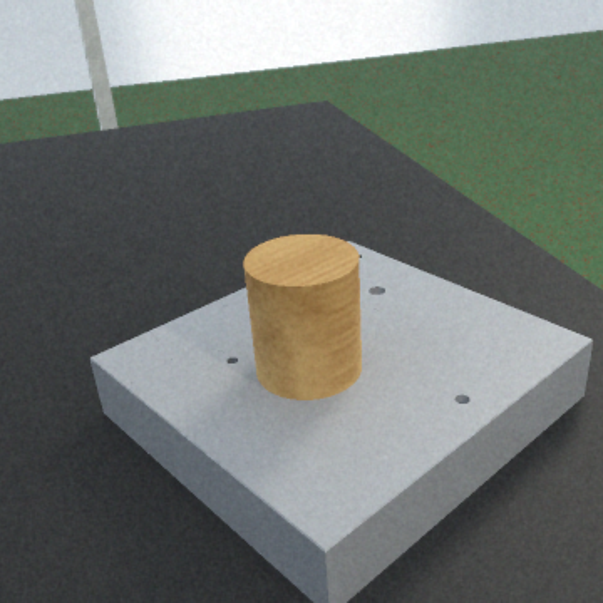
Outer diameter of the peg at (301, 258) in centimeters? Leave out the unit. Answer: 4.4
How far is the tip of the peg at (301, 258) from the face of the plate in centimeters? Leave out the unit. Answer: 5.1
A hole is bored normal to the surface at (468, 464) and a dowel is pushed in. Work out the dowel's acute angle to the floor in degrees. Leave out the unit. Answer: 0
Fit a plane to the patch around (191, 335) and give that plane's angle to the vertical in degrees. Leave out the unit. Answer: 90
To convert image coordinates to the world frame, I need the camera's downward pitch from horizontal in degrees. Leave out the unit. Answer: 30
